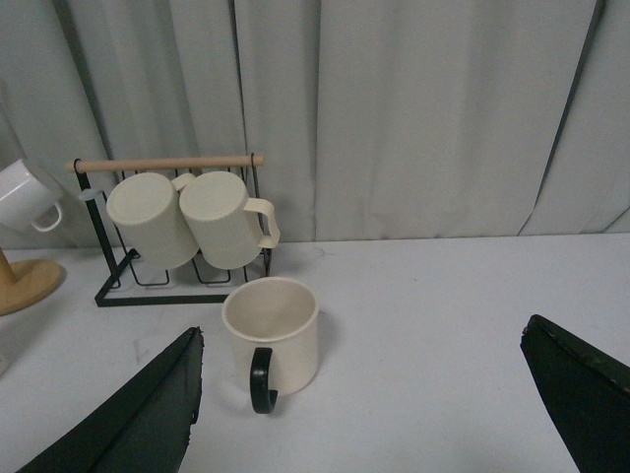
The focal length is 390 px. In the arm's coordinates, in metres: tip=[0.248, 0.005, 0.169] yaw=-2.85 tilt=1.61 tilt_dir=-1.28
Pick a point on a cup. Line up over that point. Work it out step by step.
Cup: at (270, 314)
Where the gripper would land: below the picture
Offset right in the picture ≈ -0.066 m
Offset up in the picture ≈ 0.274 m
Picture right, in the arm's axes = (cos(yaw), sin(yaw)) = (cos(-2.85), sin(-2.85)) = (-0.958, -0.287)
Picture up, in the arm's axes = (-sin(yaw), cos(yaw)) = (0.287, -0.958)
Move = offset right × picture right + offset up × picture up = -0.066 × (-0.958, -0.287) + 0.274 × (0.287, -0.958) = (0.142, -0.244) m
New position = tip + move = (0.248, 0.005) + (0.142, -0.244) = (0.390, -0.239) m
Distance to move = √(0.142² + (-0.244)²) = 0.282 m
Lined up already (within 0.02 m)? 0.282 ≥ 0.02, so no
